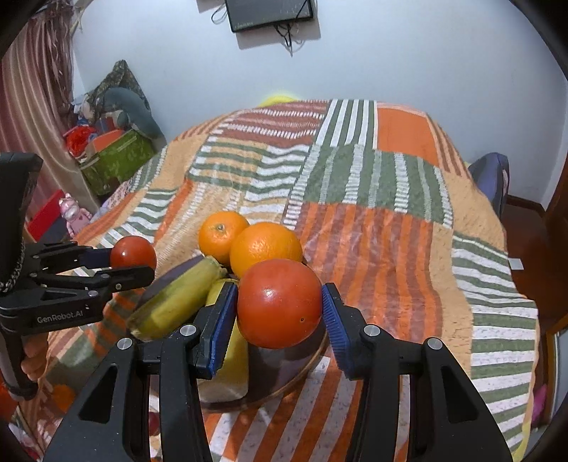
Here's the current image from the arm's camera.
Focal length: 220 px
Side to side, the width of the tomato at 279,304 is about 43 mm.
The tomato at 279,304 is at a depth of 98 mm.
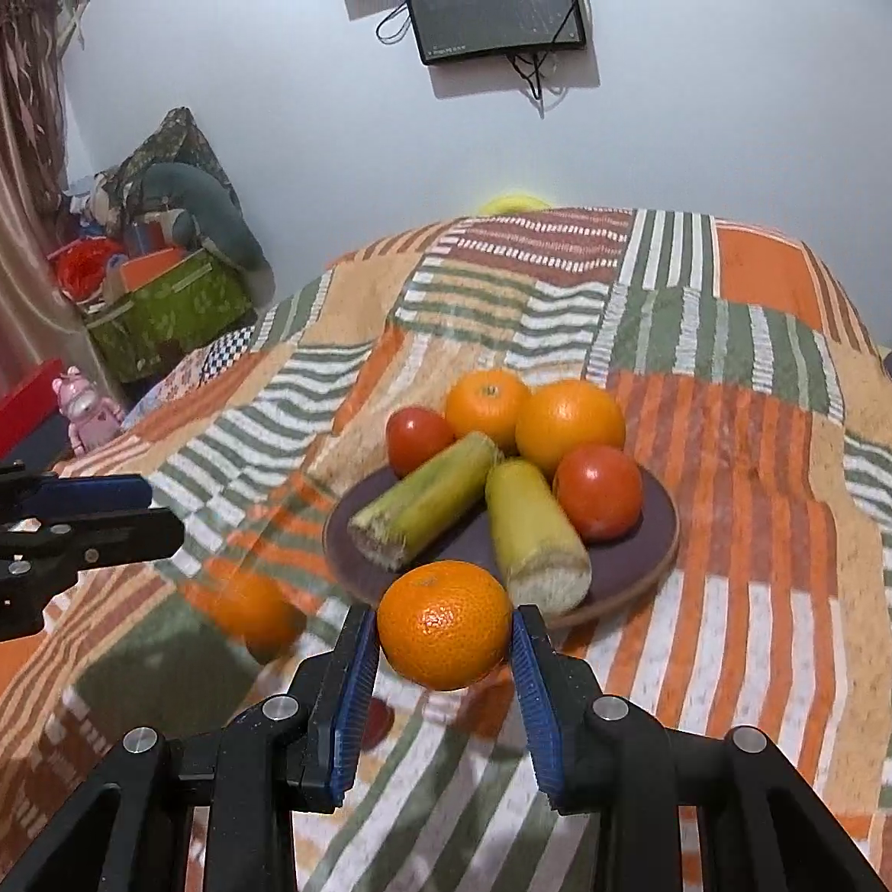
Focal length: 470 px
Side to side, the width of the small orange at 442,618 is about 32 mm.
The tomato at 599,487 is at a depth of 222 mm.
